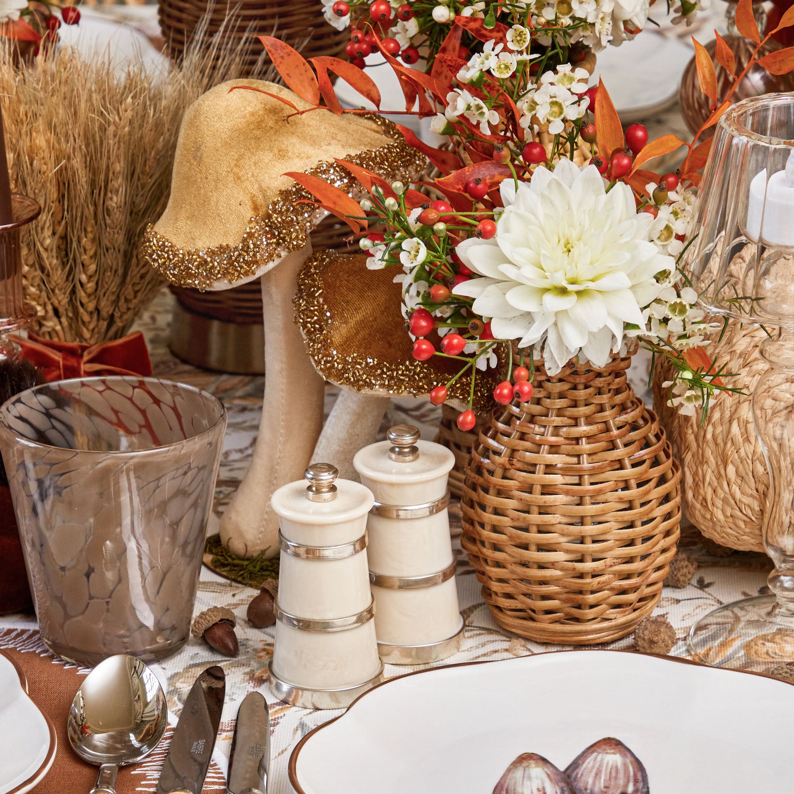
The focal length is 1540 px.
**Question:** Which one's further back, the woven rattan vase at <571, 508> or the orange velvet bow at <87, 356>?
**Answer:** orange velvet bow

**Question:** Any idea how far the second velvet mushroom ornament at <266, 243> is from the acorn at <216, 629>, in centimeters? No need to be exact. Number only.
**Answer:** 19

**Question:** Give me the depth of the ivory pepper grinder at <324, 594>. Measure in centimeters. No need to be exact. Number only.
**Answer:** 69

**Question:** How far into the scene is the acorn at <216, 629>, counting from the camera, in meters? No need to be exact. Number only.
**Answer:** 0.73

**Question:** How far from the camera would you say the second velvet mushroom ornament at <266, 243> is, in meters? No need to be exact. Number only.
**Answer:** 0.72

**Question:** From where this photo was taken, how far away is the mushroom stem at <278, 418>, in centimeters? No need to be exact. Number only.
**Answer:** 81

